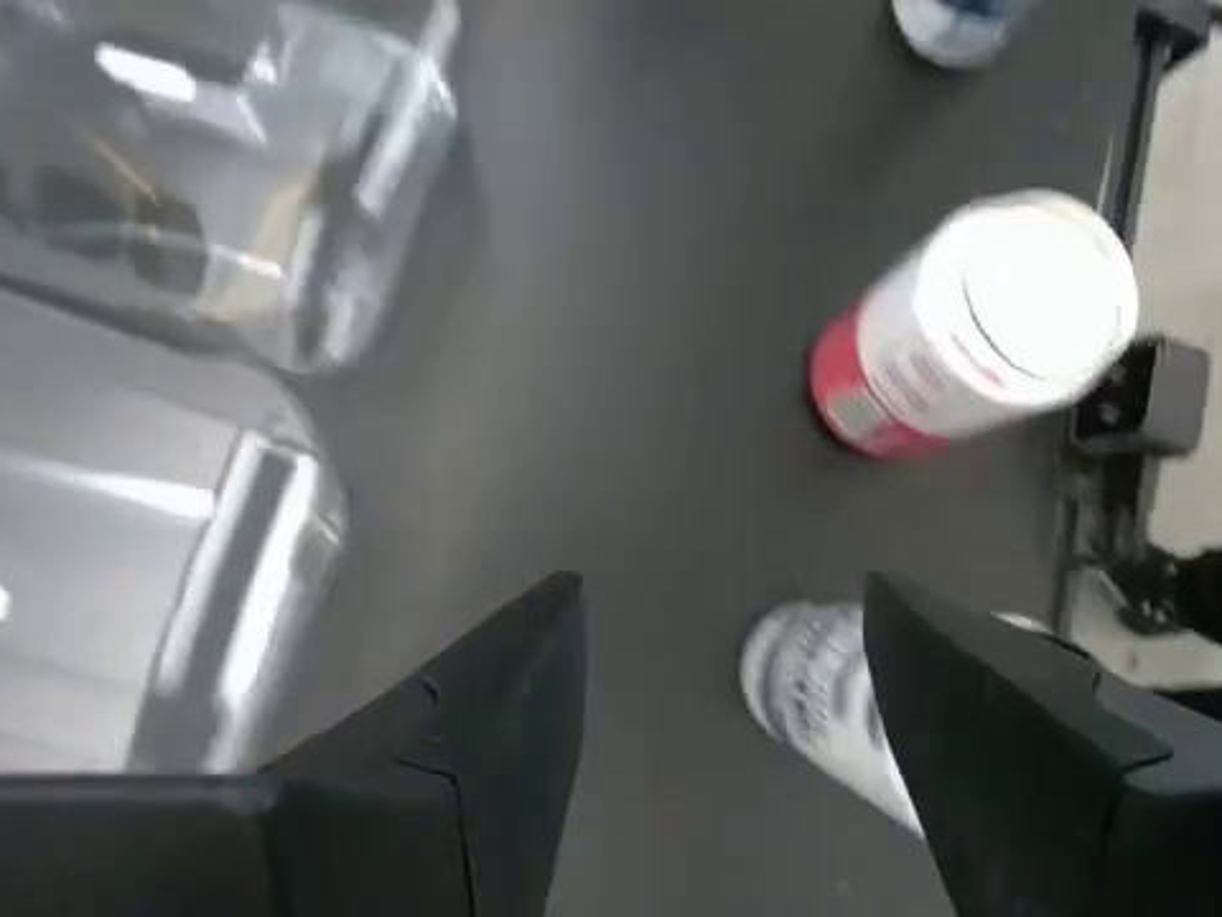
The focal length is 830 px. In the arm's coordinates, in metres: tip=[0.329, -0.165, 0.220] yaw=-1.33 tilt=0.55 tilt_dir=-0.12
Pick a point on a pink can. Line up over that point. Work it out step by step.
Pink can: pixel (991, 327)
Going straight down, the gripper lands at: (562, 604)
Gap right in the image ≈ 0.113 m
Gap up in the image ≈ 0.080 m
Image right, in the arm's axes = (cos(yaw), sin(yaw)) = (cos(-1.33), sin(-1.33)) = (0.238, -0.971)
Image up, in the arm's axes = (-sin(yaw), cos(yaw)) = (0.971, 0.238)
Move = gap right × image right + gap up × image up = 0.113 × (0.238, -0.971) + 0.080 × (0.971, 0.238) = (0.105, -0.091) m
Target = tip + move = (0.329, -0.165) + (0.105, -0.091) = (0.434, -0.256) m
Distance to move = √(0.105² + (-0.091)²) = 0.139 m
Already lined up (within 0.02 m)? 0.139 ≥ 0.02, so no
